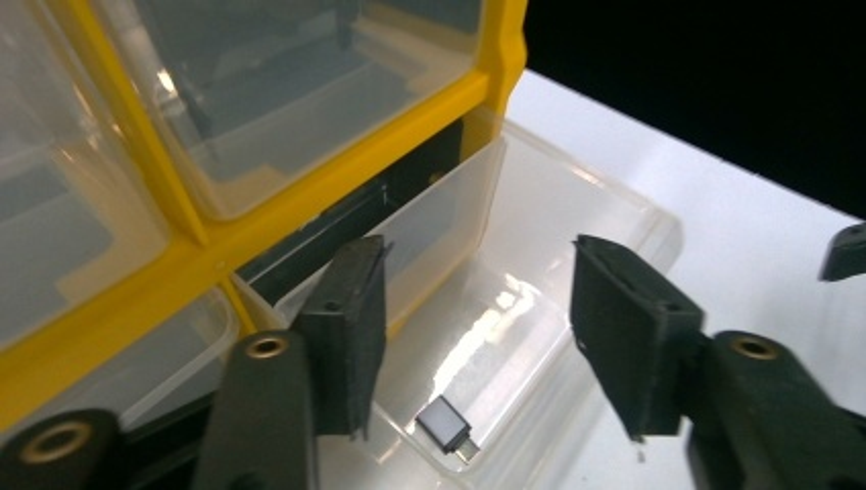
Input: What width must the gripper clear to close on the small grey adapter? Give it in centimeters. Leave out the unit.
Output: 1.3
